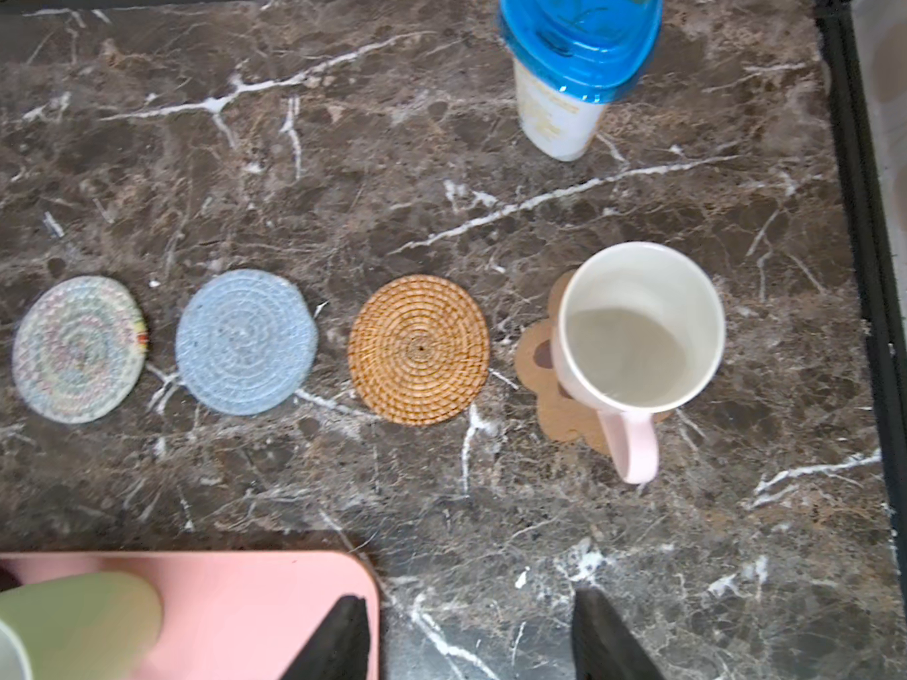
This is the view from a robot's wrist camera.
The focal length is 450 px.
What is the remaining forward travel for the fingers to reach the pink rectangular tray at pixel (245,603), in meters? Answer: About 0.150 meters
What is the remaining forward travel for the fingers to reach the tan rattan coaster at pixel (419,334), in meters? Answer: About 0.249 meters
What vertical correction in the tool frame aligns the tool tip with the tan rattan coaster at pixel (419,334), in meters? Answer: 0.047 meters down
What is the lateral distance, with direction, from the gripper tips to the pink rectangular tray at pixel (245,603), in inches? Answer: 6.3 inches to the left
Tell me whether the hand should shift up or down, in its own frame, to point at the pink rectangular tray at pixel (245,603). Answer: Down
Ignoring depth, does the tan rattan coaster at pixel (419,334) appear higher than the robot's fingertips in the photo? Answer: Yes
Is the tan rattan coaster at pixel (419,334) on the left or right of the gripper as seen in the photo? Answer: Left
